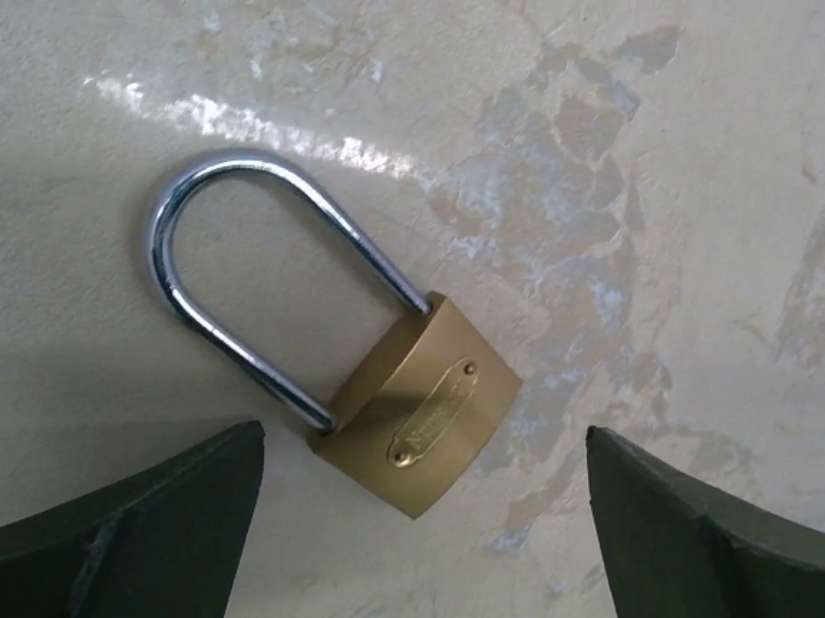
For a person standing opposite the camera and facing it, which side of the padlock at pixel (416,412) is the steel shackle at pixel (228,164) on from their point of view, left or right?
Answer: right
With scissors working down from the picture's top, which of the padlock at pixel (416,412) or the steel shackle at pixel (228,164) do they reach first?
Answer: the steel shackle
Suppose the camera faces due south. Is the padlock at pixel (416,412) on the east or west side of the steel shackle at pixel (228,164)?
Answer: west
